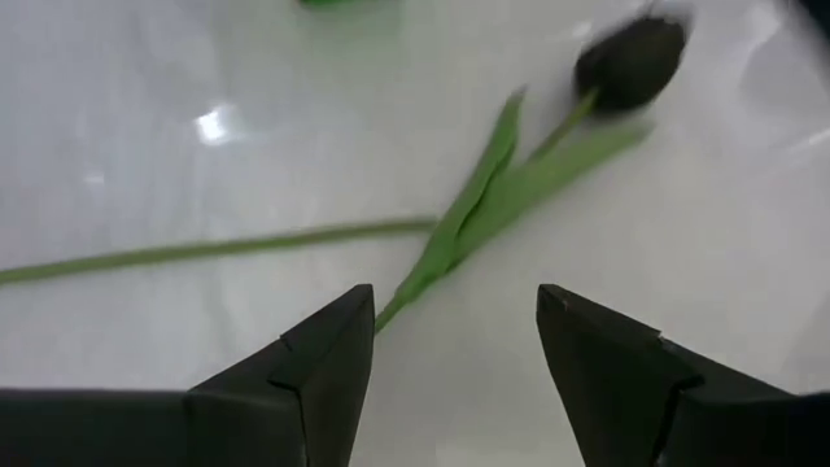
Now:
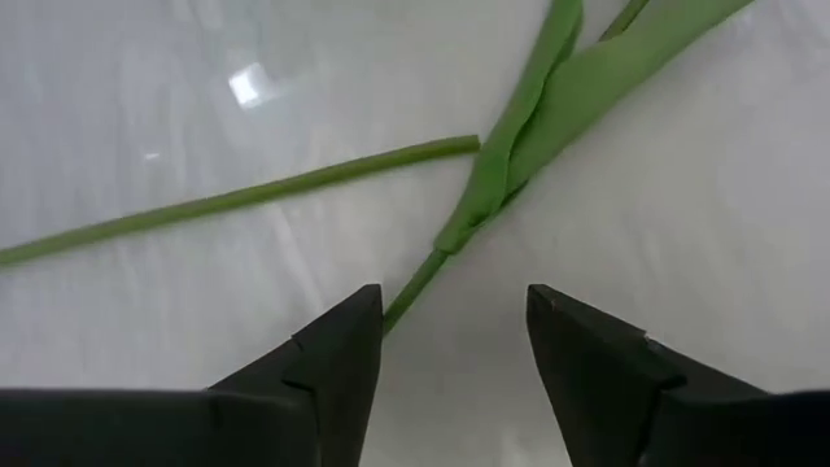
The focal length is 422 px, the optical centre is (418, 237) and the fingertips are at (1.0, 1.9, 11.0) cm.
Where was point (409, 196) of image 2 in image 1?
[374, 258]
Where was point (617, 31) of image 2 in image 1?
[541, 156]
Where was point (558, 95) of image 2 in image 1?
[492, 197]
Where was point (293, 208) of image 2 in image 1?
[280, 257]
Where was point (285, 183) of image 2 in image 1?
[276, 237]
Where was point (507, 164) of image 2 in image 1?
[454, 239]
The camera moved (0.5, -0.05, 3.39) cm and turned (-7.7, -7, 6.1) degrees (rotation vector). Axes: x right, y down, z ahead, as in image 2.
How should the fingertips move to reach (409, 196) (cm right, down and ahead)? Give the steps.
Same point in image 1: (374, 258)
Lens distortion: small
With the camera's turn undone = (374, 258) rotated by (7.7, 7, -6.1) degrees = (425, 203)
Parallax in x = 425 - 409 = 16 px
Pixels from centre = 425 - 418 = 7 px
Depth = (focal length · move right - pixels from centre · move ahead) / parallax = (422 · 0.5 - 7 · 3.39) / 16 = (211 - 23.73) / 16 = 187.27 / 16 = 11.7 cm
Right of the camera = (x - centre x) · depth / focal length = (409 - 418) · 11.7 / 422 = -0.2 cm
Down from the camera = (y - centre y) · depth / focal length = (196 - 237) · 11.7 / 422 = -1.1 cm
Offset = (right, down, depth) - fingertips = (-0.2, -1.1, 11.7) - (1.0, 1.9, 11.0) = (-1.2, -3.0, 0.7) cm
If I closed now, would that point be between the fingertips? no
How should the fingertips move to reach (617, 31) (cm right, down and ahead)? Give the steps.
Same point in image 1: (541, 156)
Lens distortion: small
With the camera's turn undone = (541, 156) rotated by (7.7, 7, -6.1) degrees = (592, 73)
Parallax in y = 73 - 31 = 42 px
Pixels from centre = 73 - 237 = -164 px
Depth = (focal length · move down - pixels from centre · move ahead) / parallax = (422 · (-0.05) - (-164) · 3.39) / 42 = (-21.1 - (-555.96)) / 42 = 534.86 / 42 = 12.7 cm
Right of the camera = (x - centre x) · depth / focal length = (617 - 418) · 12.7 / 422 = 6.0 cm
Down from the camera = (y - centre y) · depth / focal length = (31 - 237) · 12.7 / 422 = -6.2 cm
Offset = (right, down, depth) - fingertips = (6.0, -6.2, 12.7) - (1.0, 1.9, 11.0) = (5.0, -8.1, 1.7) cm
If I closed now, would that point be between the fingertips? no
